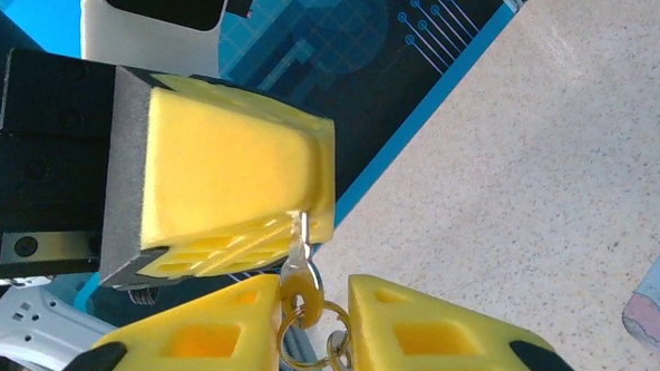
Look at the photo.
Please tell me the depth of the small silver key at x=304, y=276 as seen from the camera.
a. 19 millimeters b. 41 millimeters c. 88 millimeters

c

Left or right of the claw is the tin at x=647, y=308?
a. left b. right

b

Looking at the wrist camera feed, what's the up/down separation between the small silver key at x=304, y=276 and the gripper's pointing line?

up: 7 millimeters

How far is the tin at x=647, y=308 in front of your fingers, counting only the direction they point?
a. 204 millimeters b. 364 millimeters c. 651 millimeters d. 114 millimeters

d

